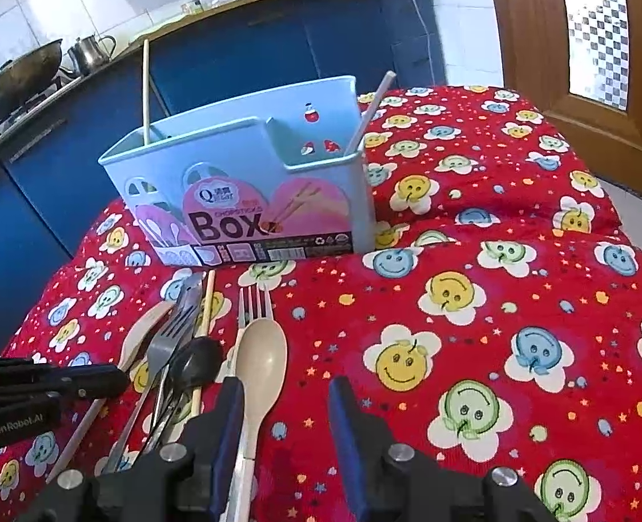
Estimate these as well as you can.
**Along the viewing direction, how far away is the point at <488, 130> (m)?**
Approximately 0.327 metres.

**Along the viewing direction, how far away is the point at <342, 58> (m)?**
Approximately 1.003 metres.

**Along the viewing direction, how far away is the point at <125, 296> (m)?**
Approximately 0.273 metres.

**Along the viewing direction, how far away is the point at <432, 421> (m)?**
Approximately 0.142 metres.

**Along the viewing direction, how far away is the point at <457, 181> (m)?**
Approximately 0.264 metres.

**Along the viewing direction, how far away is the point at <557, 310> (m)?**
Approximately 0.164 metres.

